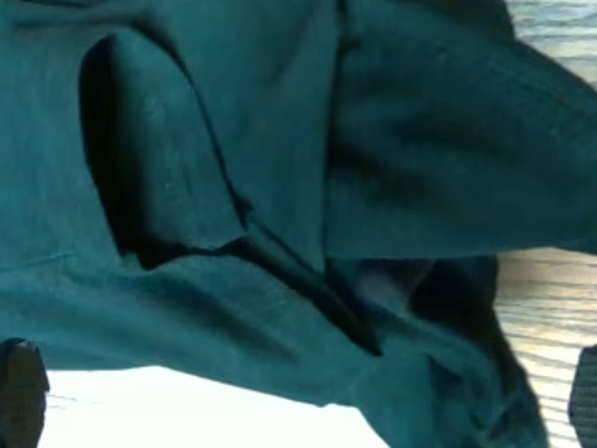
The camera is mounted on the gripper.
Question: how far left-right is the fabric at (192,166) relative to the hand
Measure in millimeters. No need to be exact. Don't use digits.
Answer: left by thirty-seven millimetres

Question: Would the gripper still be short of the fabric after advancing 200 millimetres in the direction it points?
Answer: no

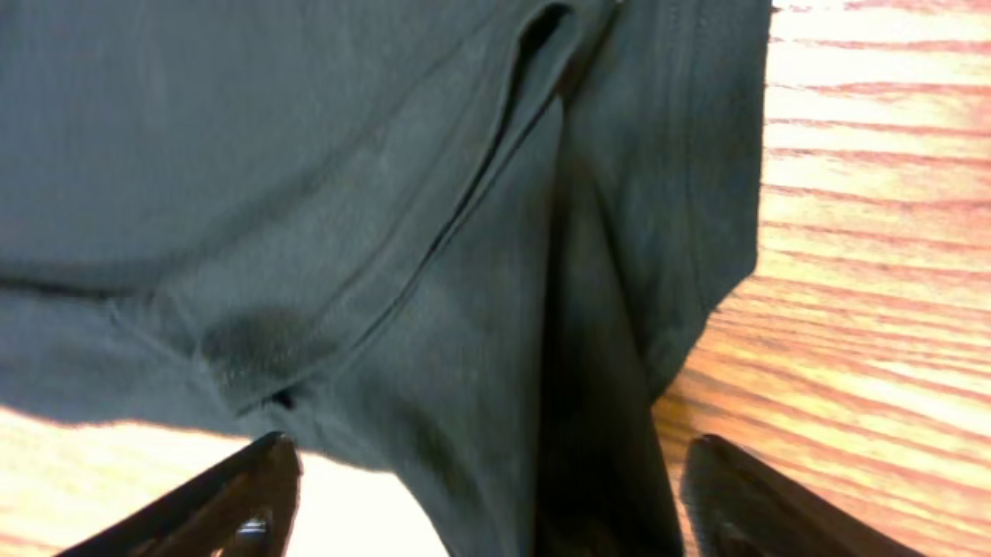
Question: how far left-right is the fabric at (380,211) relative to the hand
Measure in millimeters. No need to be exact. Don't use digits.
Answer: left by thirty-seven millimetres

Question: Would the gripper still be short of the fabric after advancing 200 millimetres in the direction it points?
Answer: no

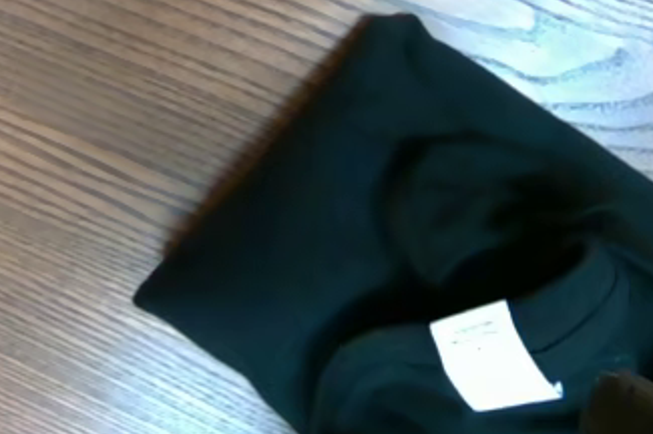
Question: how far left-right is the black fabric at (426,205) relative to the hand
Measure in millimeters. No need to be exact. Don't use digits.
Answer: right by sixty millimetres

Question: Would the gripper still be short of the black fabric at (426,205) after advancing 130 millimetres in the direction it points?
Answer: yes

